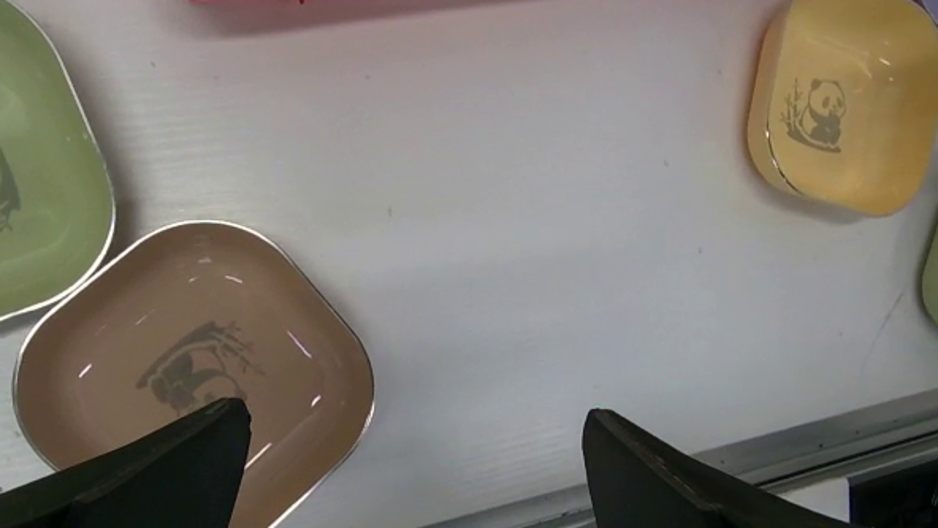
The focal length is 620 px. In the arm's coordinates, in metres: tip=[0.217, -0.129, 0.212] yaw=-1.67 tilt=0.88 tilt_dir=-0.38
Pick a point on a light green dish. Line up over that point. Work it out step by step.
Light green dish: pixel (19, 181)
Spot straight below the gripper: (312, 360)
Offset right in the picture ≈ -0.137 m
Offset up in the picture ≈ 0.087 m
Picture right, in the arm's axes = (cos(yaw), sin(yaw)) = (cos(-1.67), sin(-1.67)) = (-0.099, -0.995)
Picture up, in the arm's axes = (-sin(yaw), cos(yaw)) = (0.995, -0.099)
Move = offset right × picture right + offset up × picture up = -0.137 × (-0.099, -0.995) + 0.087 × (0.995, -0.099) = (0.100, 0.128) m
Goal = tip + move = (0.217, -0.129) + (0.100, 0.128) = (0.317, -0.001) m
Length of the move = √(0.100² + 0.128²) = 0.162 m
Lined up before moving (within 0.02 m)? 0.162 ≥ 0.02, so no
